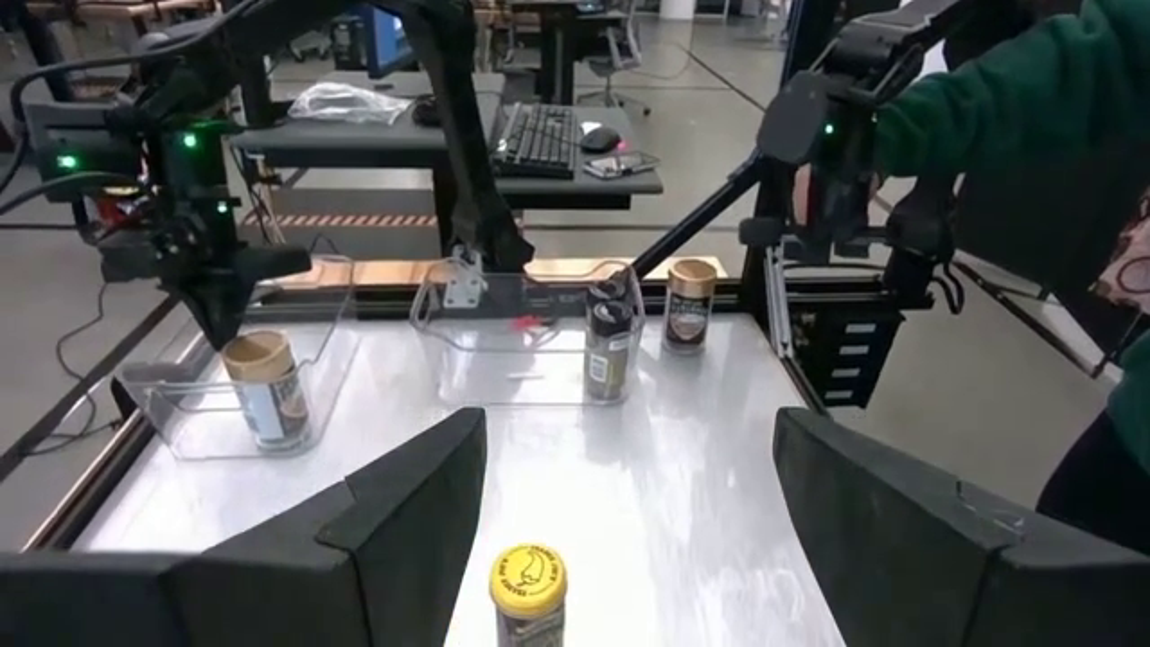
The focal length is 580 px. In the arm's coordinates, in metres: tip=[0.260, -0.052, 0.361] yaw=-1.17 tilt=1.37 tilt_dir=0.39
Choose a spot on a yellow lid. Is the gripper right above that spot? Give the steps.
Yellow lid: pixel (529, 574)
Going straight down, the gripper lands: below the image
Error right in the image ≈ -0.031 m
Error up in the image ≈ 0.152 m
Image right, in the arm's axes = (cos(yaw), sin(yaw)) = (cos(-1.17), sin(-1.17)) = (0.390, -0.921)
Image up, in the arm's axes = (-sin(yaw), cos(yaw)) = (0.921, 0.390)
Move = error right × image right + error up × image up = -0.031 × (0.390, -0.921) + 0.152 × (0.921, 0.390) = (0.128, 0.088) m
Goal = tip + move = (0.260, -0.052) + (0.128, 0.088) = (0.388, 0.036) m
Distance to move = √(0.128² + 0.088²) = 0.155 m
Lined up (within 0.02 m)? 0.155 ≥ 0.02, so no
